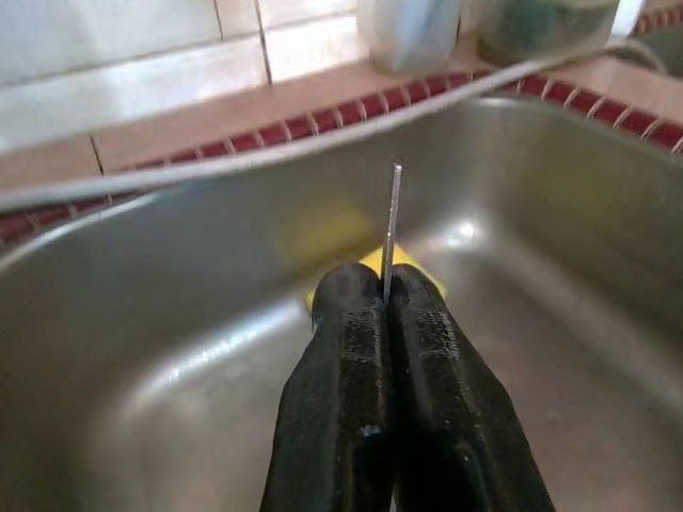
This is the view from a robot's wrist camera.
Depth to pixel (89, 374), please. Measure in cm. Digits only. 25.6
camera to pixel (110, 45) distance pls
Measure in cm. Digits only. 26.4
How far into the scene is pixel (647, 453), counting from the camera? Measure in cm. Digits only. 27.6
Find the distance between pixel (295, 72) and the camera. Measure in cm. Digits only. 33.6
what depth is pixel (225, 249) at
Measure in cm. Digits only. 28.5
